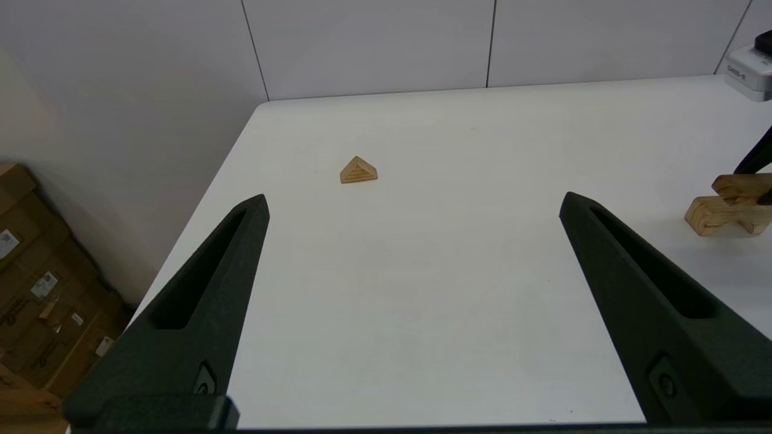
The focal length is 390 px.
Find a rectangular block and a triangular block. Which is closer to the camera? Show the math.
Rectangular block: pixel (741, 185), depth: about 37.0 cm
Triangular block: pixel (358, 170), depth: about 50.0 cm
Depths: 37.0 < 50.0
Answer: rectangular block
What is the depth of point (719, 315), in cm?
7.4
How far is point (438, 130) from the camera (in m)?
0.594
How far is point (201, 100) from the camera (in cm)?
71.6
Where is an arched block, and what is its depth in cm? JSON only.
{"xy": [707, 217], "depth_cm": 38.0}
